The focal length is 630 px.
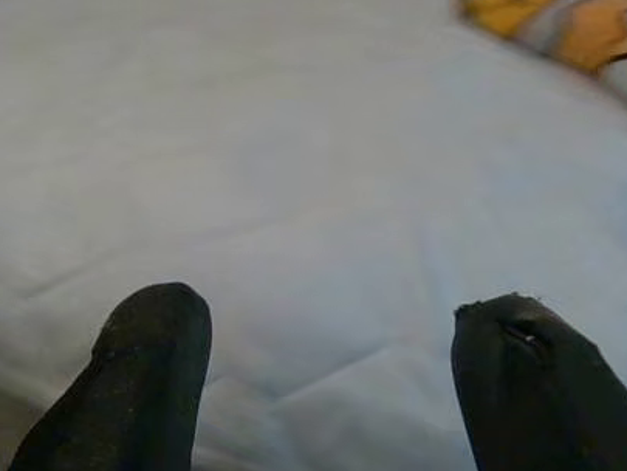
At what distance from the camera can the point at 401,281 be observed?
38.6cm

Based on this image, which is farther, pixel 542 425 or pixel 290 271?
pixel 290 271

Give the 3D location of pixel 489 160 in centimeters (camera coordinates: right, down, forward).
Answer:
(12.8, -5.4, 47.1)

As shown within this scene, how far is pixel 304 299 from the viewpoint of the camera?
1.262 ft

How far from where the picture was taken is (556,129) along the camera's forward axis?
50.2cm

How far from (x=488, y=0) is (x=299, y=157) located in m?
0.329

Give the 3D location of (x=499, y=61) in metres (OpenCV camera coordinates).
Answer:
(0.172, -0.161, 0.607)

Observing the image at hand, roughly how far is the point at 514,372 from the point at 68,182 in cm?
45.9

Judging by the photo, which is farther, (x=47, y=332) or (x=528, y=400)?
(x=47, y=332)

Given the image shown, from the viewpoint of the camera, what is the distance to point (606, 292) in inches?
14.42

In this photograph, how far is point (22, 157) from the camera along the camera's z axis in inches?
20.15

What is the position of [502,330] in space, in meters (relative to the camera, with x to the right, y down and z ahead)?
(0.025, 0.013, 0.085)

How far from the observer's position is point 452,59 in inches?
24.12

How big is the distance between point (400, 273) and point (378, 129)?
6.51 inches

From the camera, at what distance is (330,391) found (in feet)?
1.181

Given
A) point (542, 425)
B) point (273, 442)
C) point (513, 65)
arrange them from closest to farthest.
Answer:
point (542, 425) → point (273, 442) → point (513, 65)

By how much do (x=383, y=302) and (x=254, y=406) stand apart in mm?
98

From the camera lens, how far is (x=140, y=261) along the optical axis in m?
0.419

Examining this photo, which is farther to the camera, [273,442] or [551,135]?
[551,135]

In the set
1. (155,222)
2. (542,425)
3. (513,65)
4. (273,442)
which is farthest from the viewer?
(513,65)

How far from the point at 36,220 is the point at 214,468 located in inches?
8.84

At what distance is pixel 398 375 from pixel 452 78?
325mm

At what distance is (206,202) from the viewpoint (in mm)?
453
